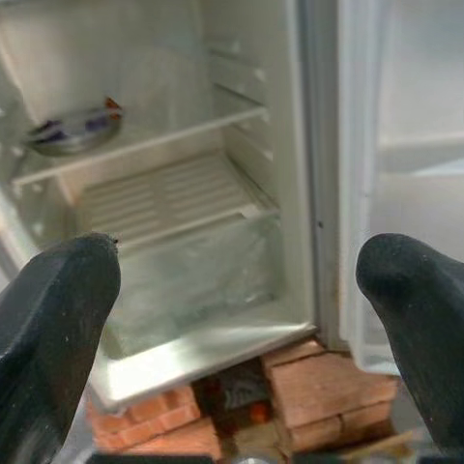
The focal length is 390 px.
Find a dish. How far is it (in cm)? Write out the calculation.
Position in the image: (75, 129)
Endpoints: (30, 149), (122, 114)
Size in the image = √((122 − 30)² + (149 − 114)²) = 98 px
True size ≈ 13.0 cm
Distance from the camera = focal length × true size ÷ size in the image = 390 × 13.0 ÷ 98 = 51.7 cm
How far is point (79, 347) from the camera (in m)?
0.077
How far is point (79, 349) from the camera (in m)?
0.077
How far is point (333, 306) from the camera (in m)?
0.665
